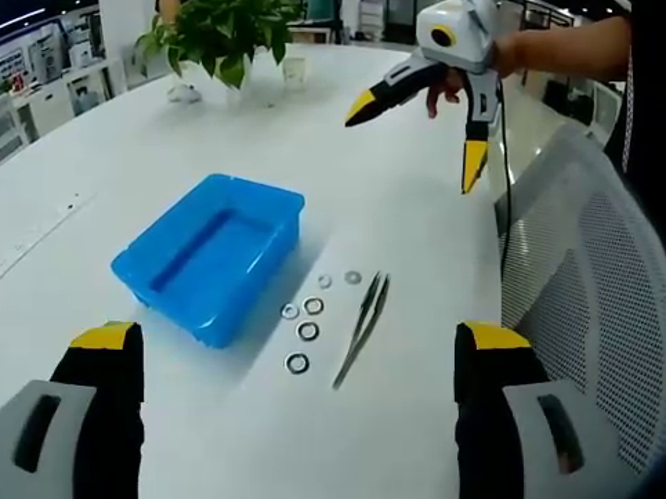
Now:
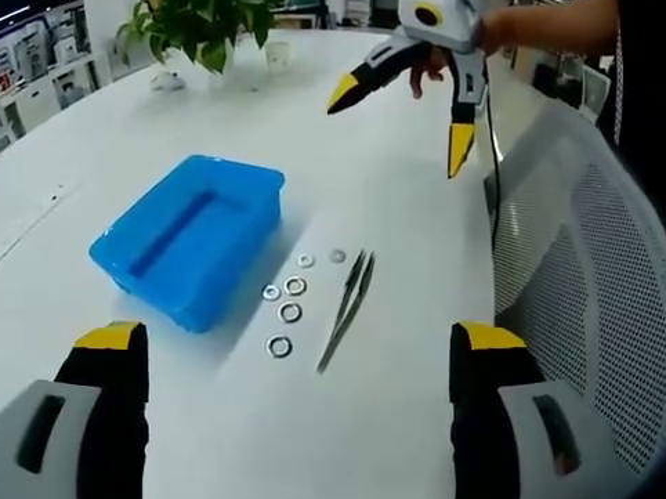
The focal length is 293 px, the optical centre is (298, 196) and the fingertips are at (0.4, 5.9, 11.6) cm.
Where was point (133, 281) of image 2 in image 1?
[153, 295]
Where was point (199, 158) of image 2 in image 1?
[220, 176]
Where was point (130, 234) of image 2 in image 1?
[152, 249]
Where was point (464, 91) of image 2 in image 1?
[478, 111]
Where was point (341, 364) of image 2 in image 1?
[355, 379]
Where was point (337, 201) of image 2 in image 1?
[354, 222]
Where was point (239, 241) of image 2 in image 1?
[258, 260]
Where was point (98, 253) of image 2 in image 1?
[120, 267]
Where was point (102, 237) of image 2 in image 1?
[125, 251]
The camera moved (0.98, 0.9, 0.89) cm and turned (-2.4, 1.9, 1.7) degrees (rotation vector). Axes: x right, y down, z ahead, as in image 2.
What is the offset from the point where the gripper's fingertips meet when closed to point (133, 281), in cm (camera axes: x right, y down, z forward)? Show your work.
Same point in image 1: (153, 295)
Lens distortion: too large to triangulate
Estimated depth ≈ 18.6 cm
Right of the camera ≈ -12.2 cm
Down from the camera ≈ 6.3 cm
Offset = (right, down, depth) - fingertips = (-12.2, 6.3, 18.6) - (0.4, 5.9, 11.6) = (-12.6, 0.4, 7.0) cm
Between the fingers? no
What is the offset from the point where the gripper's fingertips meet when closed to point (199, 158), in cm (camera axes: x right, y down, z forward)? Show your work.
Same point in image 1: (220, 176)
Lens distortion: small
With the camera's turn undone = (220, 176) rotated by (2.4, -1.9, -1.7) degrees = (208, 166)
Disparity in x = 208 - 199 = 9 px, too small to triangulate
Estimated depth ≈ 31.5 cm
Right of the camera ≈ -11.1 cm
Down from the camera ≈ -4.3 cm
Offset = (right, down, depth) - fingertips = (-11.1, -4.3, 31.5) - (0.4, 5.9, 11.6) = (-11.5, -10.2, 19.9) cm
Between the fingers? no
